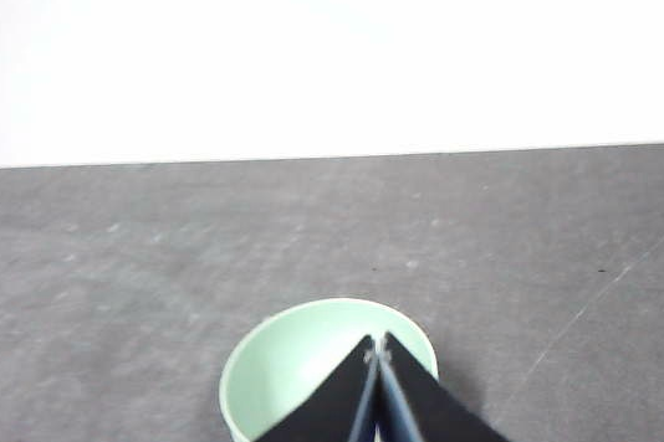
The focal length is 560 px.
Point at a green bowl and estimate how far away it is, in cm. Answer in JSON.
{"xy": [282, 360], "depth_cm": 42.9}
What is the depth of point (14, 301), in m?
0.616
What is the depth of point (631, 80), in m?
0.714
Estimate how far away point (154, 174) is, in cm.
86.5
